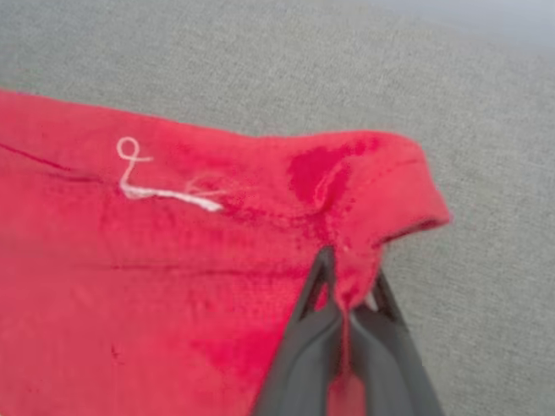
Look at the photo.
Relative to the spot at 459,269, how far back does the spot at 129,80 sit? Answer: Roughly 7.1cm farther from the camera.
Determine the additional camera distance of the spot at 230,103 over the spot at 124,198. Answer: 5.9cm behind.
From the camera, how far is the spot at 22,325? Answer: 22.1cm.
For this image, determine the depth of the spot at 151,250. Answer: 21.4cm.
